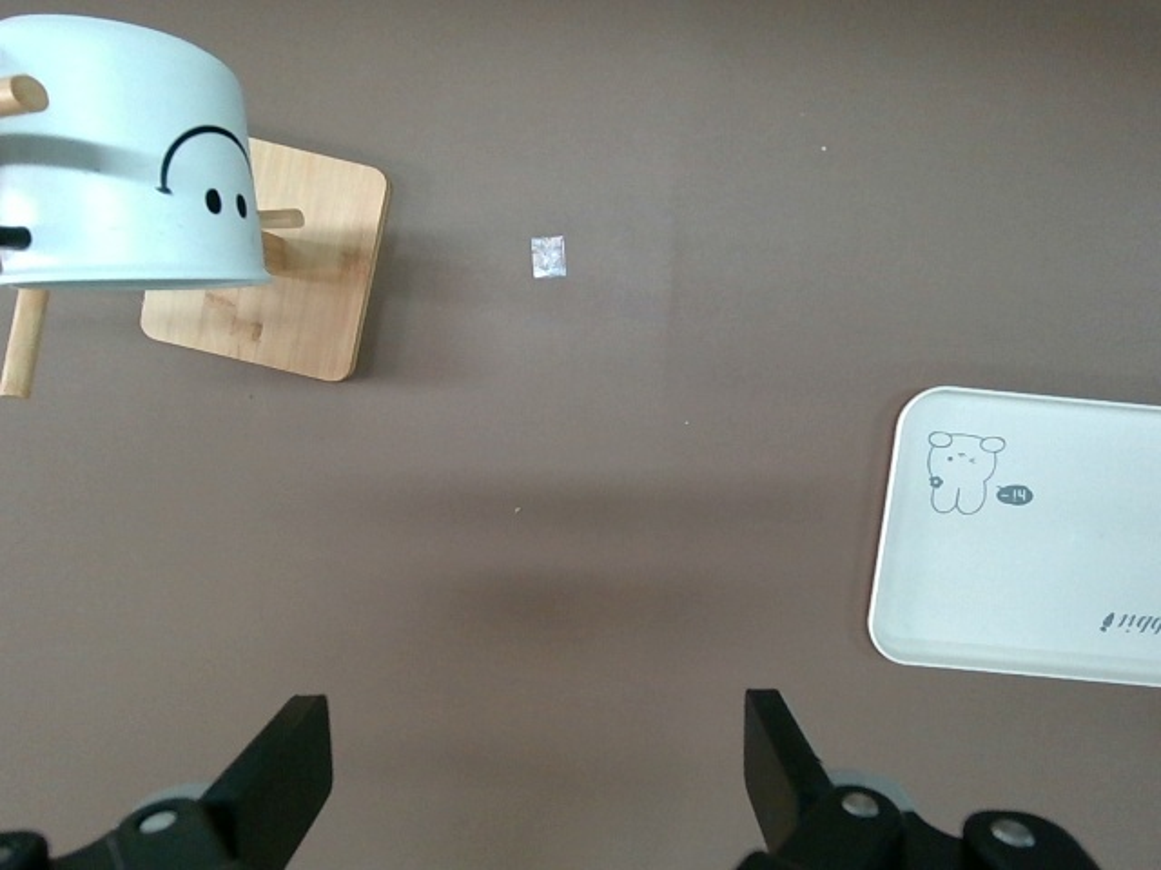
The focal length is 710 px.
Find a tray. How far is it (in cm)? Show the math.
Pixel: (1018, 566)
Endpoints: (1012, 673), (1037, 395)
Size in pixels = sqrt((1037 - 1012)**2 + (673 - 395)**2) = 279 px
Real size ~ 22.1 cm
Distance = focal length * real size / size in pixels = 710 * 22.1 / 279 = 56.2 cm
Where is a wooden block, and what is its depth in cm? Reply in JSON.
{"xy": [296, 325], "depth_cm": 52.1}
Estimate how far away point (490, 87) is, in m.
0.509
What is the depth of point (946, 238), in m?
0.518
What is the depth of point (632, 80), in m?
0.508
